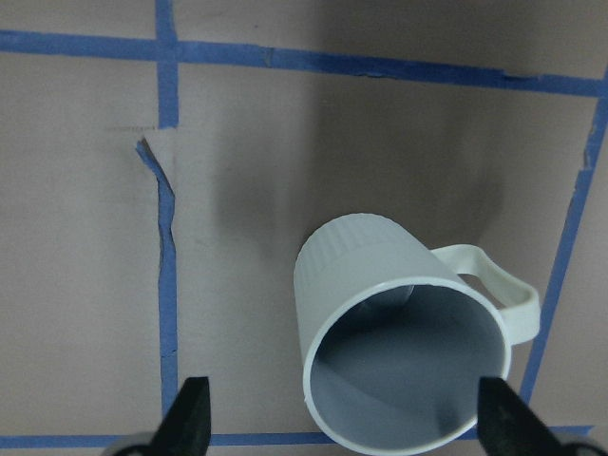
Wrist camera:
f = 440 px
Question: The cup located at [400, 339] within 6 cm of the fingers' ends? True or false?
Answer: false

